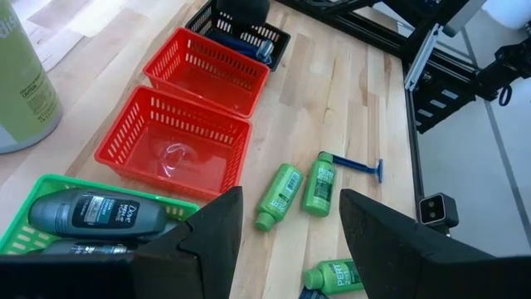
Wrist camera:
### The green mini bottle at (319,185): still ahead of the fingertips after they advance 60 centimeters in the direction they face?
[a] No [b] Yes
a

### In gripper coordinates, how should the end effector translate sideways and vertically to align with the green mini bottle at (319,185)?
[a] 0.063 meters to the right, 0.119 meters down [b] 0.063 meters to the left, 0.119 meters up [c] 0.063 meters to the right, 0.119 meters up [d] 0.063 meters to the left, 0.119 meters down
a

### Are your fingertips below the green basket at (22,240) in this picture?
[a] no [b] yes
a

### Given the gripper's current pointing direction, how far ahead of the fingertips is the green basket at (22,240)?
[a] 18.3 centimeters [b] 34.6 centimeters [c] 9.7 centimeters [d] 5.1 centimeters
c

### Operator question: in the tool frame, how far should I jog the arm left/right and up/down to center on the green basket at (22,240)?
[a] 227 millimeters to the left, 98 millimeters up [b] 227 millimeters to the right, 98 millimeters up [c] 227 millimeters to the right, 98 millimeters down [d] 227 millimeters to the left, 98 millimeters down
d

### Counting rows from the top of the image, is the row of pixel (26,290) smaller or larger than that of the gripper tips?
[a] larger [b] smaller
a

